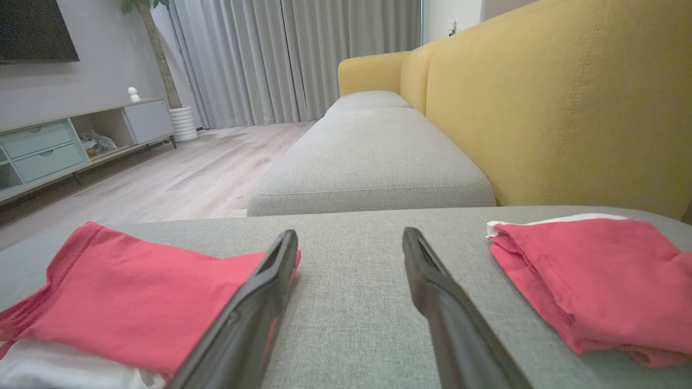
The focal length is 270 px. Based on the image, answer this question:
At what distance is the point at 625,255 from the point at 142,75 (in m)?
3.64

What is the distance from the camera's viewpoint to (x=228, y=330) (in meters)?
0.07

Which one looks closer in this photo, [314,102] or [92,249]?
[92,249]

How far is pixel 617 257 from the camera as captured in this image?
0.20 metres

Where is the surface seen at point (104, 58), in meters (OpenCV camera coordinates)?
(-2.133, -1.396, 2.240)

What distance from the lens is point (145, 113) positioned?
90.63 inches

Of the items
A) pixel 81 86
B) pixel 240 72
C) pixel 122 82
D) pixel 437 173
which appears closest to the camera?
pixel 437 173

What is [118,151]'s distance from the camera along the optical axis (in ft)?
6.81

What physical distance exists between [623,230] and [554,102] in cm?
29.6

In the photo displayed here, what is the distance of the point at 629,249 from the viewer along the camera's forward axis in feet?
0.71

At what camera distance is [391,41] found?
9.935ft

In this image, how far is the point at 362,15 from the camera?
9.613 ft

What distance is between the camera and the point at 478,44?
2.403 ft

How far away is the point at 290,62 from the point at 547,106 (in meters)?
3.37

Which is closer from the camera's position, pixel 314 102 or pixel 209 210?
pixel 209 210

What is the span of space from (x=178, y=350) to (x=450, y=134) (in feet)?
3.33

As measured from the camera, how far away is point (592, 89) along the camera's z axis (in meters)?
0.39

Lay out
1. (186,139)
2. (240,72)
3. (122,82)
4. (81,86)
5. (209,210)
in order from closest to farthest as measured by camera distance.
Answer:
1. (209,210)
2. (81,86)
3. (122,82)
4. (186,139)
5. (240,72)

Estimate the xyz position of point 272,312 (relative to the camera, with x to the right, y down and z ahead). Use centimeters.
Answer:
(-2.3, 2.9, 8.2)

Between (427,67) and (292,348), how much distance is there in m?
1.52

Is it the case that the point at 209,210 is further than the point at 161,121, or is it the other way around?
the point at 161,121

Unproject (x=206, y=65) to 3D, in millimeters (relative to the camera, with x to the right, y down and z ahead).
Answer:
(-1735, -1879, 3258)

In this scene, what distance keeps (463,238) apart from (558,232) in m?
0.09
